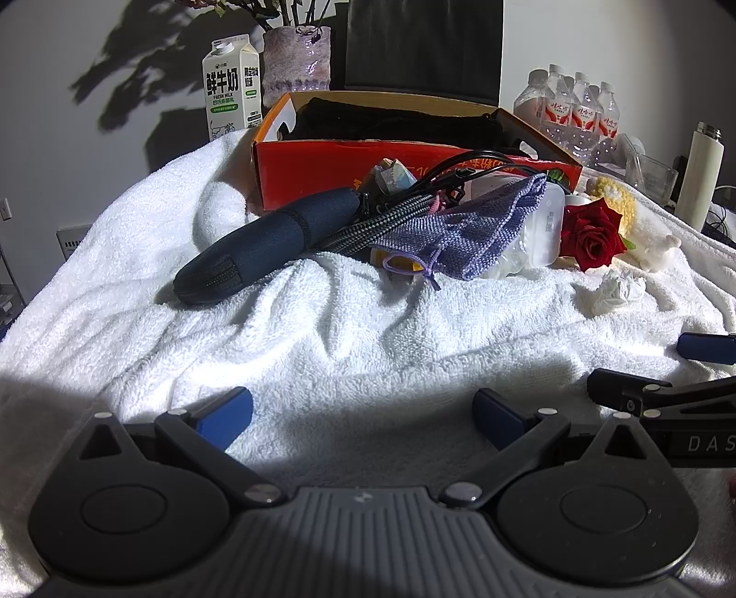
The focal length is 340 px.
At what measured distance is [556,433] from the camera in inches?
3.09

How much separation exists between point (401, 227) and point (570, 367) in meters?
0.122

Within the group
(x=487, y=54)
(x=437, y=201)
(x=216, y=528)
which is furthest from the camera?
(x=487, y=54)

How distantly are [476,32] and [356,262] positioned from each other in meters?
0.484

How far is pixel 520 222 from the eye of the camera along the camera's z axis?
16.1 centimetres

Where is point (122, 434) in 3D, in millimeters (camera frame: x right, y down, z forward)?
(-63, 33, 69)

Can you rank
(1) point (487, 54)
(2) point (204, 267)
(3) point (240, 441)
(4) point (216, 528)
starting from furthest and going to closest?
(1) point (487, 54), (2) point (204, 267), (3) point (240, 441), (4) point (216, 528)

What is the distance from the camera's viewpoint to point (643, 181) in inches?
13.76

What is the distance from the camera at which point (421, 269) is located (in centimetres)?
18.7

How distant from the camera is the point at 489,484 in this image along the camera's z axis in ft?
0.202

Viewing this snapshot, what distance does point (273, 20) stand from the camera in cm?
40.3

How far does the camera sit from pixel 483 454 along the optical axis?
0.414ft

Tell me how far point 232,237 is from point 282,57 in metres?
0.443

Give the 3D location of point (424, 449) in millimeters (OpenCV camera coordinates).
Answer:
(24, 58, 131)

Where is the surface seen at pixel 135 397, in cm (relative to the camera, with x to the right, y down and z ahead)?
(-10.2, 4.0, 12.4)

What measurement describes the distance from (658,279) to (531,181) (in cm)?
17.8

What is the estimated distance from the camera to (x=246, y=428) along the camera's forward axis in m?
0.134

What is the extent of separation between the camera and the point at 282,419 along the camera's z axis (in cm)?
13.7

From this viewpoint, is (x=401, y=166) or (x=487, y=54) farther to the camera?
(x=487, y=54)

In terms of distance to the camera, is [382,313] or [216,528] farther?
[382,313]

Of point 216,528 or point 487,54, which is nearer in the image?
point 216,528

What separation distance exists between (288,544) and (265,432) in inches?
3.72

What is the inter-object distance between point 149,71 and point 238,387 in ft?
2.670
